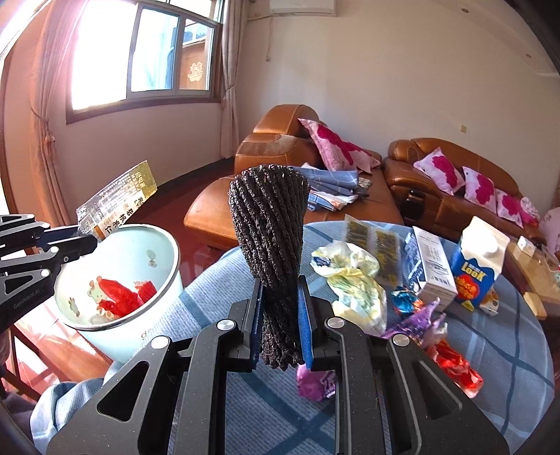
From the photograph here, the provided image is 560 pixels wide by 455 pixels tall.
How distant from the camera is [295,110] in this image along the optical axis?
1.411 meters

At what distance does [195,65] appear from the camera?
1778mm

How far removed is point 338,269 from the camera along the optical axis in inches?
8.00

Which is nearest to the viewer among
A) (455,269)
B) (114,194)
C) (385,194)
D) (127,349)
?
(114,194)

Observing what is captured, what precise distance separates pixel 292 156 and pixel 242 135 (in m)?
1.720

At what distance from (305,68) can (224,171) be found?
5.203 feet

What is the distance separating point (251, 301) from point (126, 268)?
363mm

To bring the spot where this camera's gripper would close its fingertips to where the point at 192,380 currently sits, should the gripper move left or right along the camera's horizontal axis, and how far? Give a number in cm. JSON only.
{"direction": "left", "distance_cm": 2.6}

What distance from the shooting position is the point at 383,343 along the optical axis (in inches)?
2.73

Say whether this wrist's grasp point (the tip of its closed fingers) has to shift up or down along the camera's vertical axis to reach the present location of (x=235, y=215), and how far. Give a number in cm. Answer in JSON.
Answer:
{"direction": "up", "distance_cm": 4.5}

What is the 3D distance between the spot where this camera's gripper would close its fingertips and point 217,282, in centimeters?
10.9

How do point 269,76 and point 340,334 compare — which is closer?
point 340,334

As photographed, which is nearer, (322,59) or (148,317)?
(148,317)

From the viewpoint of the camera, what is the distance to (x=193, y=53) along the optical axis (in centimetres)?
169.1

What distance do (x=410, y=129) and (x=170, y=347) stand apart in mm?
2688

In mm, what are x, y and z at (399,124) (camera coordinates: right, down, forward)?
(1382, -1189, 1946)

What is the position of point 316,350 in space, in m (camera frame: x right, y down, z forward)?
(0.014, 0.044, 0.069)

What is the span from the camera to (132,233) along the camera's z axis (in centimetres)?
31.5

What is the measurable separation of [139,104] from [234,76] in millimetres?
1310

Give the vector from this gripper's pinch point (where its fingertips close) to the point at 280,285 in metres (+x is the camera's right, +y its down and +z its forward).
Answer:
(0.001, -0.007, -0.018)

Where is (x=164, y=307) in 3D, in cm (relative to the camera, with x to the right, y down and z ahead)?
(-13.1, 9.0, 21.6)

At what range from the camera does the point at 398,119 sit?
6.313ft

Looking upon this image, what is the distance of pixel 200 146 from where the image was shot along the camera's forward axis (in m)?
2.134

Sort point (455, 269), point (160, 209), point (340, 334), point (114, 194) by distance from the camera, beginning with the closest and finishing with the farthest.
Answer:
point (340, 334)
point (114, 194)
point (455, 269)
point (160, 209)

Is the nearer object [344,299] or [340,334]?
[340,334]

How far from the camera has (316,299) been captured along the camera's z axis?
0.326ft

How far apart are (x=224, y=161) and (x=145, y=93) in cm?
140.8
